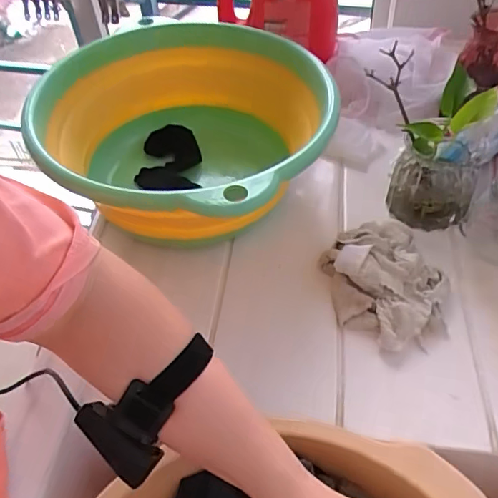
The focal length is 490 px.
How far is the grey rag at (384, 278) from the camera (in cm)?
52.9
